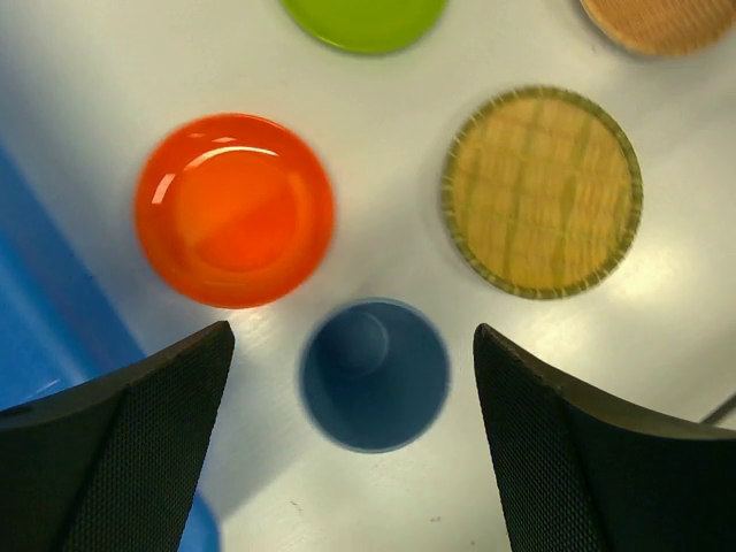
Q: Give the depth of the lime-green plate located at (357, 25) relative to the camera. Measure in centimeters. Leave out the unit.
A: 36.7
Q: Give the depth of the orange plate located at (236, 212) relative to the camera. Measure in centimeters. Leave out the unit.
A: 35.6
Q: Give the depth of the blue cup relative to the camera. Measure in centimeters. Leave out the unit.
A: 35.4
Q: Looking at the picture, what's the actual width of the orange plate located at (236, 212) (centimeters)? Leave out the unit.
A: 14.8
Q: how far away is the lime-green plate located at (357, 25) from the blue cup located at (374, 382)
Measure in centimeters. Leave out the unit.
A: 28.8
